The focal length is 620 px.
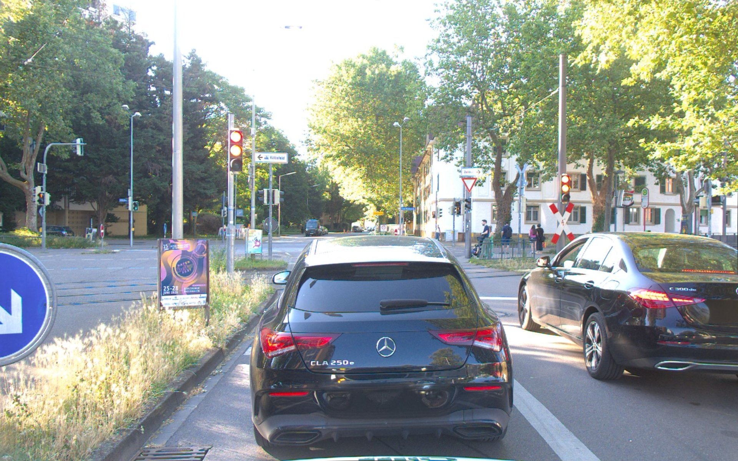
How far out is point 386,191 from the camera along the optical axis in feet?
220

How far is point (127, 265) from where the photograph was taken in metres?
22.9

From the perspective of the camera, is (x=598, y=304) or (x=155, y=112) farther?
(x=155, y=112)

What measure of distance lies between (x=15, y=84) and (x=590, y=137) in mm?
33055

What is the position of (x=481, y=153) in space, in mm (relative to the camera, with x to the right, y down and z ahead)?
(8200, -5378, 47607)

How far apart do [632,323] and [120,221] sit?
233 feet

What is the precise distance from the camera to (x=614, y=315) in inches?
230

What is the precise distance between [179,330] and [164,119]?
2199 inches

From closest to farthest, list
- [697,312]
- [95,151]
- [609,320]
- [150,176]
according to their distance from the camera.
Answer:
[697,312] → [609,320] → [95,151] → [150,176]

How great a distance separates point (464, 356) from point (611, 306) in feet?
9.50

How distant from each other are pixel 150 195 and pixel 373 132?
2170cm

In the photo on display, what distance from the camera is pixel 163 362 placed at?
5639 millimetres

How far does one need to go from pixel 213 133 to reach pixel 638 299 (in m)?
59.1

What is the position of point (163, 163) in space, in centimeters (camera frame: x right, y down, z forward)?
(-1913, -542, 5614)

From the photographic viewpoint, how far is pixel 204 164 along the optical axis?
6067 cm

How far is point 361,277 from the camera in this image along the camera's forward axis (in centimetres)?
416

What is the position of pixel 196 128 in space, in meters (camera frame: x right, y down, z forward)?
(-17.86, -9.39, 61.99)

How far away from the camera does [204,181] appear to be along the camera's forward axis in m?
62.7

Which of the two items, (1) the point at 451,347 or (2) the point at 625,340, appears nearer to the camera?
(1) the point at 451,347

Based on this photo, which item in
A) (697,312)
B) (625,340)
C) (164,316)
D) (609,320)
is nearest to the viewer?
(697,312)

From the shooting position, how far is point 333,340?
11.8 ft

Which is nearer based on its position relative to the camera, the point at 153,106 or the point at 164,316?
the point at 164,316

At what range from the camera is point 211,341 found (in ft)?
24.3
